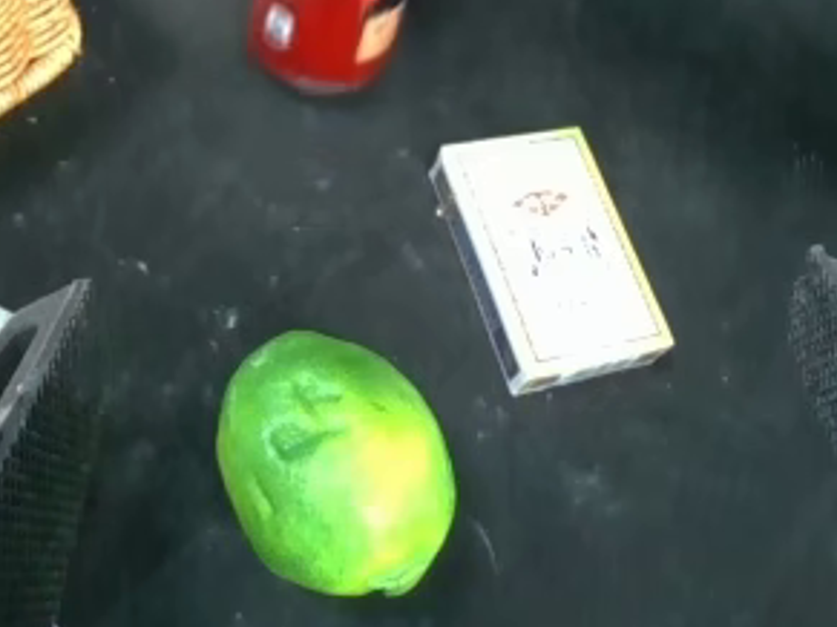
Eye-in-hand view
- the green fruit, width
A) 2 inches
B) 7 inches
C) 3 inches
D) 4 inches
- C
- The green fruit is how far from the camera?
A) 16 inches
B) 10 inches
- B
